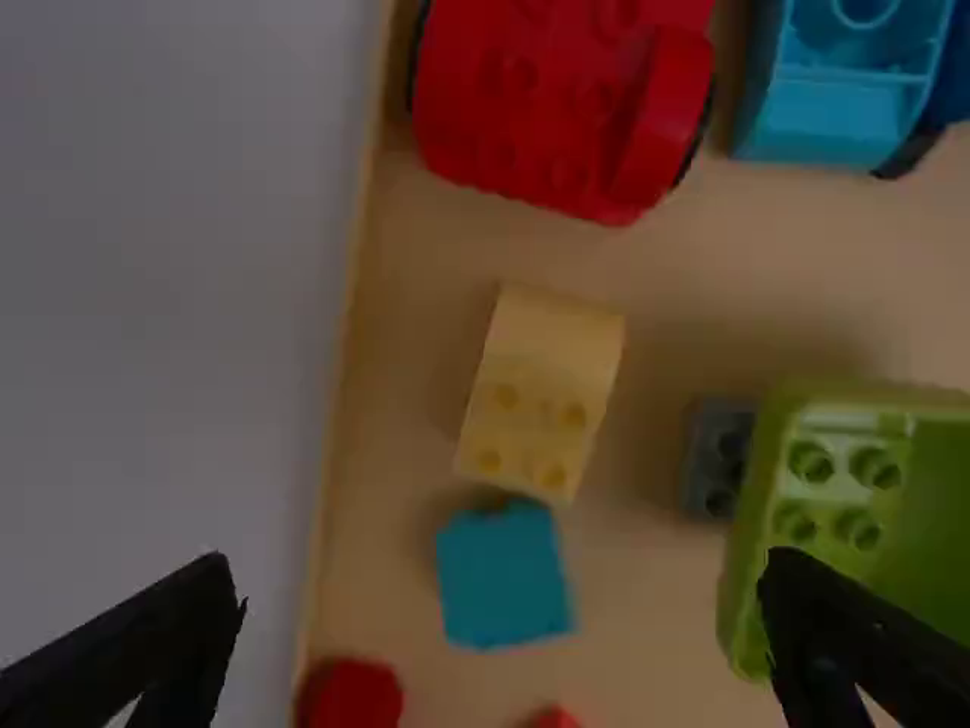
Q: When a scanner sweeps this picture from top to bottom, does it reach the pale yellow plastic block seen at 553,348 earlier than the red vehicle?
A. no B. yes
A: A
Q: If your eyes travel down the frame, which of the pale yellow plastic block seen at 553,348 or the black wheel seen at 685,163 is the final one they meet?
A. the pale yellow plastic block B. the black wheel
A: A
